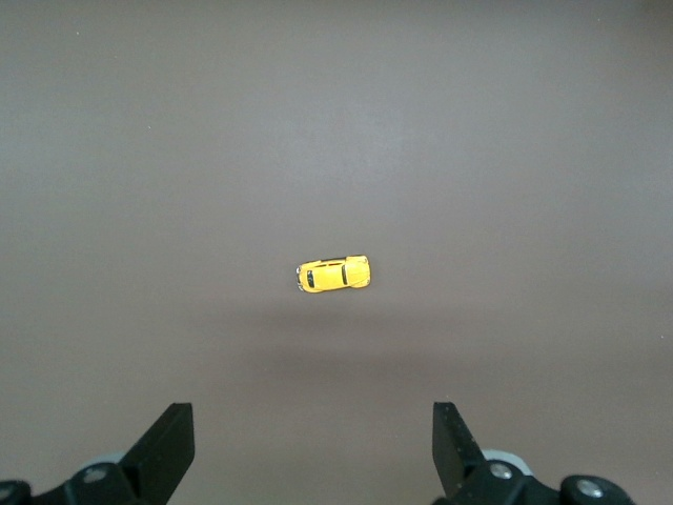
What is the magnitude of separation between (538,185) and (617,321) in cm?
24.3

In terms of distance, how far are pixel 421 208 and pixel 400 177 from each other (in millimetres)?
56

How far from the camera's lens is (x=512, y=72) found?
58.1cm

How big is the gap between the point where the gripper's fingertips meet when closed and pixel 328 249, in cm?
46.2

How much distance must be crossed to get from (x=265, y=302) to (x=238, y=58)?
36.4cm

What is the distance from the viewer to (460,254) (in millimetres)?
614

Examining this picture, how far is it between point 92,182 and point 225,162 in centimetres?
21.0

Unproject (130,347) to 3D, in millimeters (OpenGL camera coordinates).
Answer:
(-333, -145, -647)

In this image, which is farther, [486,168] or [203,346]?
[203,346]

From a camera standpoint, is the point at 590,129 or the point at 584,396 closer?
the point at 590,129

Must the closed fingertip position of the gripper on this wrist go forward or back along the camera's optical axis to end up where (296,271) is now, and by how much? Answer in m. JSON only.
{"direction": "forward", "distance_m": 0.462}

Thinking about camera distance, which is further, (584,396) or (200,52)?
(584,396)

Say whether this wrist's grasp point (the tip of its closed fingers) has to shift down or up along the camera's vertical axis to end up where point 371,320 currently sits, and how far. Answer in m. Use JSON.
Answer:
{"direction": "down", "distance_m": 0.035}

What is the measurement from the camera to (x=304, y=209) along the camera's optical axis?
0.614m

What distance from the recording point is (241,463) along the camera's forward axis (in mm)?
663

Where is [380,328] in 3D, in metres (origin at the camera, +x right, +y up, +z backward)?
(0.062, -0.111, -0.631)

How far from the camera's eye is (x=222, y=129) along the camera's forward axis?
23.76 inches

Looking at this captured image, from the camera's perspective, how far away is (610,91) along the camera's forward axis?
580 millimetres

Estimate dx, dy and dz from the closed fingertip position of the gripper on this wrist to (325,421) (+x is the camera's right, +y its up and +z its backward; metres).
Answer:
(-0.013, -0.201, -0.486)

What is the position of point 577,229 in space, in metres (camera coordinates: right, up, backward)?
(0.356, 0.041, -0.604)

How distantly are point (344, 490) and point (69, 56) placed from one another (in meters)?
0.794

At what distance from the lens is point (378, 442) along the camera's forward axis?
652 mm

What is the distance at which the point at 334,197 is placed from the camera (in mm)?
611

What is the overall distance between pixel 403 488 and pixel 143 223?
59.1 centimetres

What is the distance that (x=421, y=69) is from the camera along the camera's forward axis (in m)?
0.585
